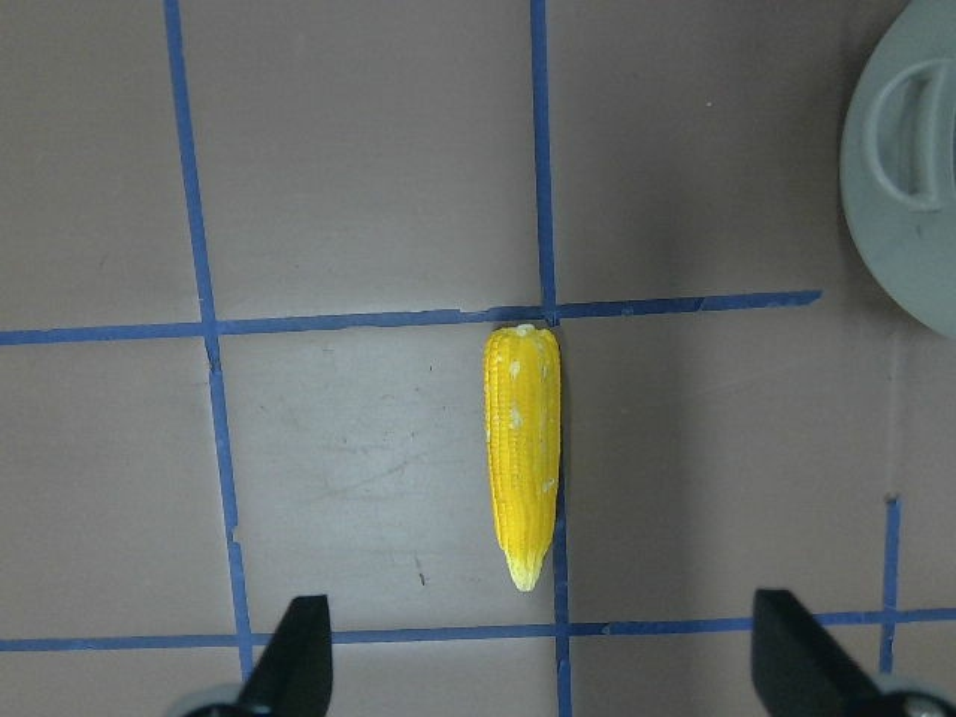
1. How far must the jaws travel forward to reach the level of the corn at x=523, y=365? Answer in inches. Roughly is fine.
11
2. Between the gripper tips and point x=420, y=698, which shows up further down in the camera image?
Point x=420, y=698.
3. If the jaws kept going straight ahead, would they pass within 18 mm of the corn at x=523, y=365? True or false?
False.
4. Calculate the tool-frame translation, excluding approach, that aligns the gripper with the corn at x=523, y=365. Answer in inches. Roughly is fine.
right 1; up 1
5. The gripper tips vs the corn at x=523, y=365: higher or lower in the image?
Lower.
